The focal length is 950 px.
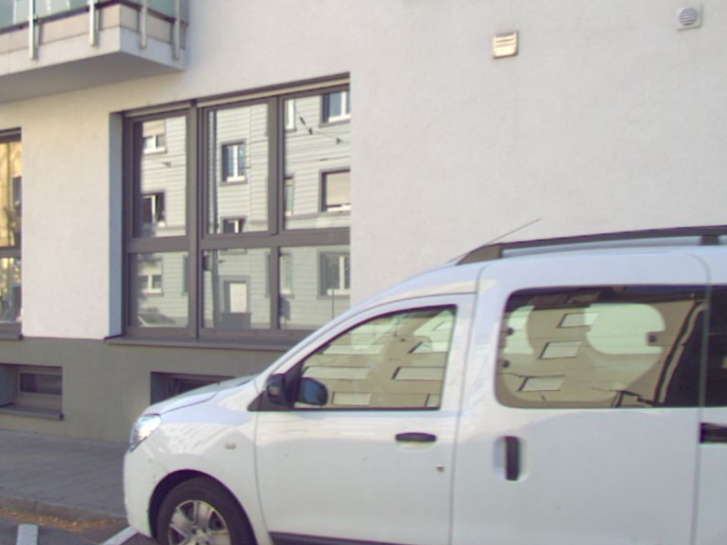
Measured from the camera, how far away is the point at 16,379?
10.6 meters

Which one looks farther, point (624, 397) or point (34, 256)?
point (34, 256)

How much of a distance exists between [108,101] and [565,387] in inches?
273

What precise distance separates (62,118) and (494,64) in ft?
15.9

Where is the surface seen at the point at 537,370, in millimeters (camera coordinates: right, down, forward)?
(730, 418, 4300)

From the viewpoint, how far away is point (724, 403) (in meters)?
3.94

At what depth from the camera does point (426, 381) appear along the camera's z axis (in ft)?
14.6

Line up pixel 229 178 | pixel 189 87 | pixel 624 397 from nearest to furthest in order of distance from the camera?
pixel 624 397 < pixel 189 87 < pixel 229 178

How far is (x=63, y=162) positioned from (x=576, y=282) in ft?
23.7

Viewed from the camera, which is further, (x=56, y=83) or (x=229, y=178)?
(x=229, y=178)

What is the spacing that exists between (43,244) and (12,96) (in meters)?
1.76

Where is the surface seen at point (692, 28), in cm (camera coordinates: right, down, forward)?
(224, -166, 717)

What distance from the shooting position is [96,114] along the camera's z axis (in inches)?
388

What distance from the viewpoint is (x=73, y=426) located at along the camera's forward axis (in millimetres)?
9380

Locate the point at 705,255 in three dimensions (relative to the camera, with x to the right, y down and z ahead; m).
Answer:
(1.35, -0.07, 4.13)

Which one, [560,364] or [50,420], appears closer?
[560,364]

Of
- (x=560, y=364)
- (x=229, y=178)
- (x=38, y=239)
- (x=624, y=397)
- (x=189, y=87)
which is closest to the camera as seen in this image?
(x=624, y=397)

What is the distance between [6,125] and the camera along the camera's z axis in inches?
427

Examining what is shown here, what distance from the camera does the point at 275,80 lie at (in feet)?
29.7

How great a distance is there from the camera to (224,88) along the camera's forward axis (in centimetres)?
935

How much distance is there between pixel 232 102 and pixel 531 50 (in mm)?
4718

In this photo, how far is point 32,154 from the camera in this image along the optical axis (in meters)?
10.3

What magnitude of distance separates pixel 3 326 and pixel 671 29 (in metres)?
7.46
